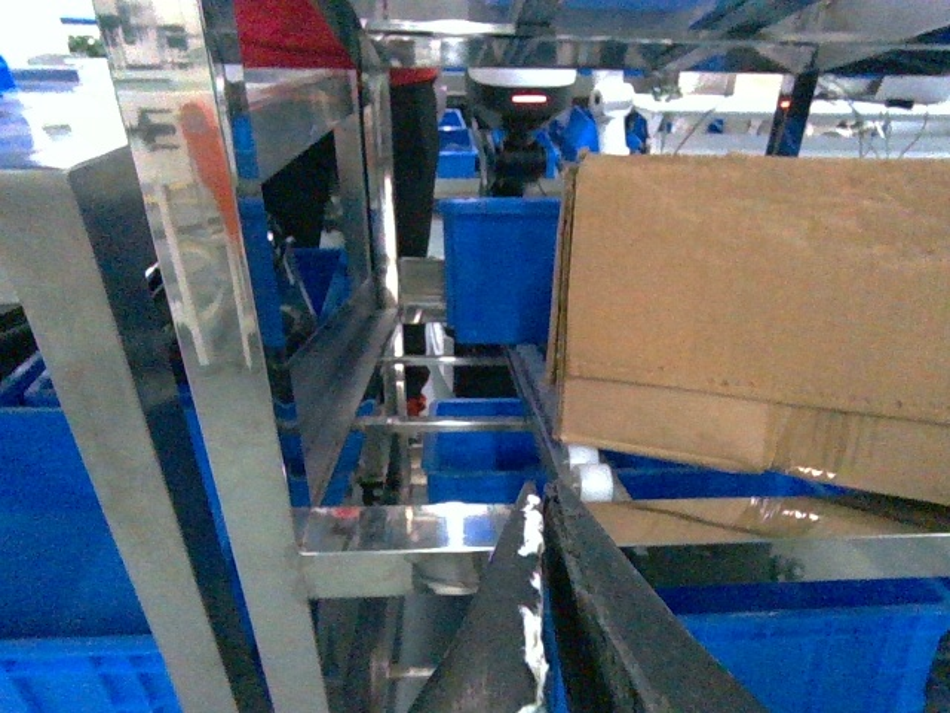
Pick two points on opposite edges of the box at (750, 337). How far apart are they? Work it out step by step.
Actual size ≈ 20.0 cm
Endpoints: (748, 470), (754, 157)
Size in pixels = sqrt((754 - 748)^2 + (470 - 157)^2) = 313 px
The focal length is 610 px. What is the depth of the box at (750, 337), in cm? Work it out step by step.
Depth = focal length * actual size / size in pixels = 610 * 20.0 / 313 = 39.0 cm
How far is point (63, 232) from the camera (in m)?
0.237
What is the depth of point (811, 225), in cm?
34.9
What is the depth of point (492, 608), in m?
0.070
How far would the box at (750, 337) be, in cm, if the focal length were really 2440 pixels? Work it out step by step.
Depth = focal length * actual size / size in pixels = 2440 * 20.0 / 313 = 155.9 cm
